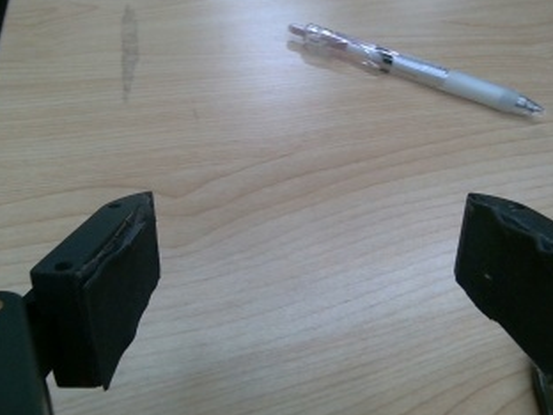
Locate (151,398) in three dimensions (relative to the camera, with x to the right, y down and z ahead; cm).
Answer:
(-4.2, 6.3, 12.7)

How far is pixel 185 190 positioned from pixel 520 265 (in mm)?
132

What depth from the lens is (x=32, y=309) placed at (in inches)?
2.54

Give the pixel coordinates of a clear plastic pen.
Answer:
[415, 68]

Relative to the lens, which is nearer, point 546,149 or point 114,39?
point 546,149

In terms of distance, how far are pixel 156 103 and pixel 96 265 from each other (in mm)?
152

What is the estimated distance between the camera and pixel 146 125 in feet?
0.63

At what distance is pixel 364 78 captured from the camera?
22.1 cm

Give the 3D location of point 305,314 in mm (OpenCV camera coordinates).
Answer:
(11, 40, 145)

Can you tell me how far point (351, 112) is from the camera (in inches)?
8.08

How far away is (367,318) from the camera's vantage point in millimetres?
146

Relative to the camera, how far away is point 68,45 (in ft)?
0.73

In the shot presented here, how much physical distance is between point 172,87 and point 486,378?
195 mm

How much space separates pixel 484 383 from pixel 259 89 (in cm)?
16.9

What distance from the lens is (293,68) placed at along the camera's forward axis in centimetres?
22.2

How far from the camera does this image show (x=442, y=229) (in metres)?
0.17

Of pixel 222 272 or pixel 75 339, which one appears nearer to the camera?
pixel 75 339

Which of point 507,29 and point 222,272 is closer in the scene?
point 222,272
